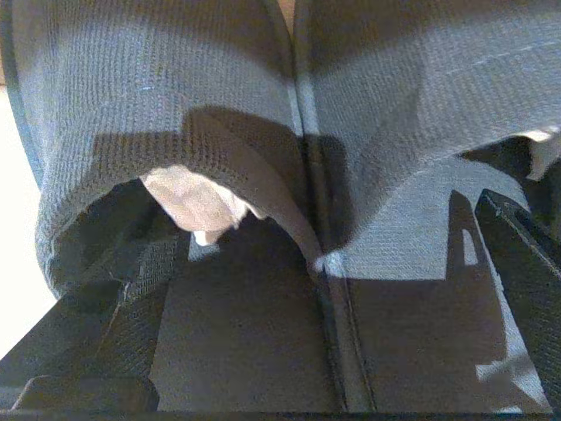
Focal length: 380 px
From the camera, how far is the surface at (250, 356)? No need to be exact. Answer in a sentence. The camera sees the surface at (250, 356) at a depth of 13 centimetres.
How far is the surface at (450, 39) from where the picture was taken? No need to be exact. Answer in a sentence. The distance between the camera and the surface at (450, 39) comes out to 9 centimetres.
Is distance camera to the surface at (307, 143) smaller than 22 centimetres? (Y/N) Y.
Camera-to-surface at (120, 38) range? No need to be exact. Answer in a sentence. The range from the camera to the surface at (120, 38) is 10 centimetres.
